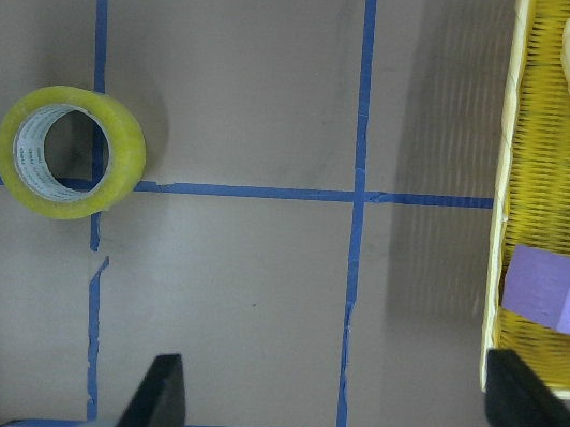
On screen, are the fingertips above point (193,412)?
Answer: yes
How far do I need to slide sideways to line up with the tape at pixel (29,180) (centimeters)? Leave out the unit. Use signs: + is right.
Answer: -23.7
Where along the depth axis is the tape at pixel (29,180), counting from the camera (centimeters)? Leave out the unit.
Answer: 41.7
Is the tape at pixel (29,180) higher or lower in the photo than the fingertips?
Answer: higher
